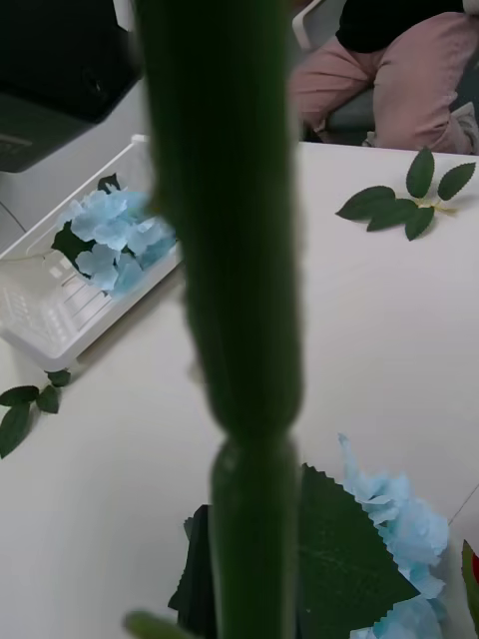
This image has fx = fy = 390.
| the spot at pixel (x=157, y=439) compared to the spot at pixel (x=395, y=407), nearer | the spot at pixel (x=395, y=407) |
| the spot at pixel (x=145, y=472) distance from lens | 399 mm |
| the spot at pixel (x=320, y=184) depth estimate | 566 mm |
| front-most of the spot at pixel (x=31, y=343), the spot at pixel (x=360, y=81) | the spot at pixel (x=31, y=343) |
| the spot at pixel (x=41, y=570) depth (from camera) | 384 mm |
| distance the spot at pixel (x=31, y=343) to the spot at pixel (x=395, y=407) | 444 mm |
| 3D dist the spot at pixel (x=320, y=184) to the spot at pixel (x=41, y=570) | 576 mm |
